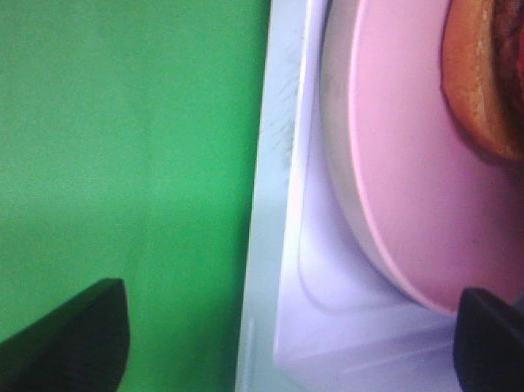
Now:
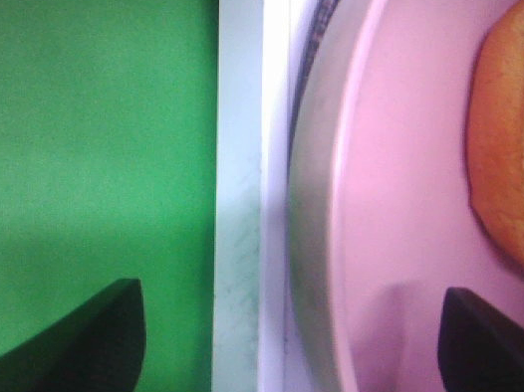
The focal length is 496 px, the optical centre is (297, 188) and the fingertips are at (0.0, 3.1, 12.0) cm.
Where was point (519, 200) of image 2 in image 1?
[472, 76]
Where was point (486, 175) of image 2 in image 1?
[453, 62]
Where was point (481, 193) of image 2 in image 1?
[448, 76]
